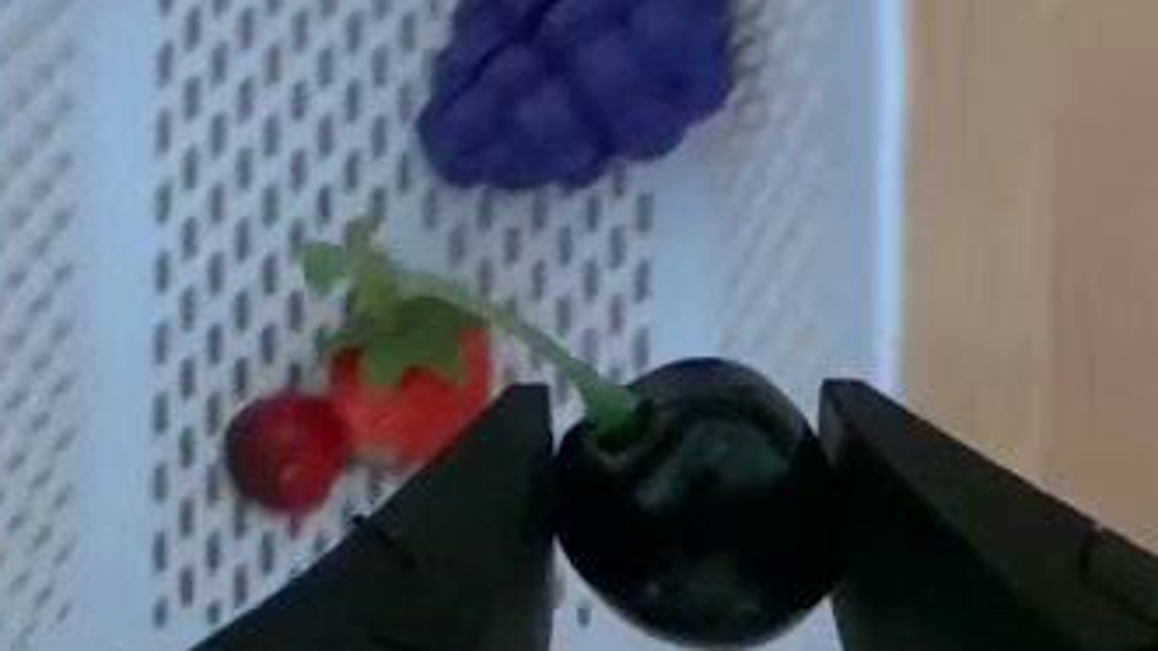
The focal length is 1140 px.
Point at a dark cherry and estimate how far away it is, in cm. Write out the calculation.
Position in the image: (697, 516)
Opposite edges: (598, 591), (809, 430)
Size in pixels = √((809 − 598)² + (591 − 430)²) = 265 px
True size ≈ 2.2 cm
Depth = focal length × true size / size in pixels = 1140 × 2.2 / 265 = 9.5 cm
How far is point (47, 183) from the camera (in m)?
0.215
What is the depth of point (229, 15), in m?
0.230
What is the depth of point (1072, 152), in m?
0.246
